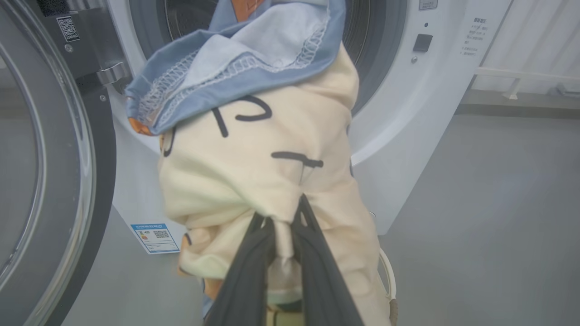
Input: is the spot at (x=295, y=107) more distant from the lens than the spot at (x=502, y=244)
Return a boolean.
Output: False
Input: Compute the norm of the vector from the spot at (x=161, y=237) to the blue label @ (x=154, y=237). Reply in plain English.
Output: Around 14 millimeters, point to point.
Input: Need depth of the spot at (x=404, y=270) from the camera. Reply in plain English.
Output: It's roughly 509 millimeters from the lens.
